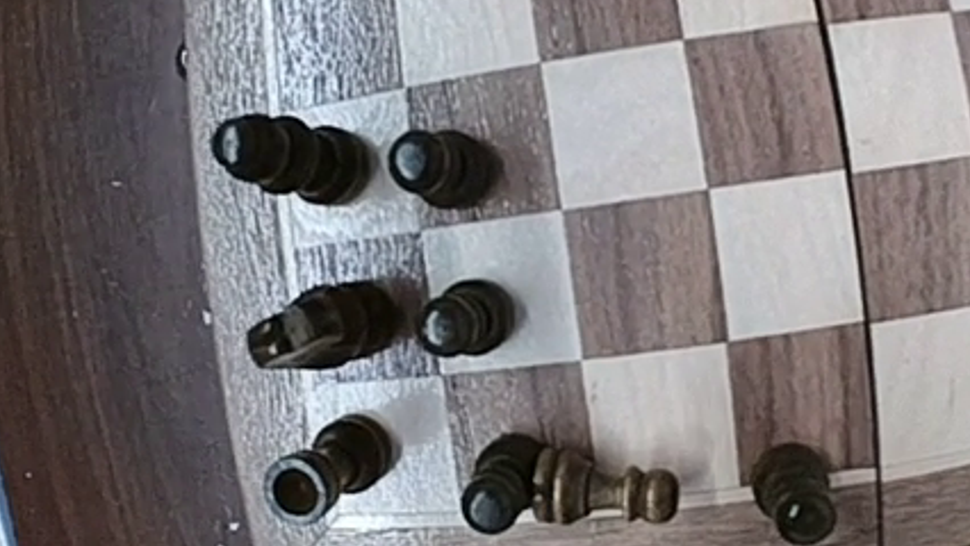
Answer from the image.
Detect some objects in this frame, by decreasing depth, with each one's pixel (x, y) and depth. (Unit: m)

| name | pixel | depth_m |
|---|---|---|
| black chess piece | [351, 453] | 0.149 |
| black chess piece | [451, 169] | 0.146 |
| black chess piece | [472, 317] | 0.134 |
| black chess piece | [499, 487] | 0.132 |
| black chess piece | [329, 326] | 0.132 |
| black chess piece | [791, 485] | 0.129 |
| black chess piece | [278, 155] | 0.129 |

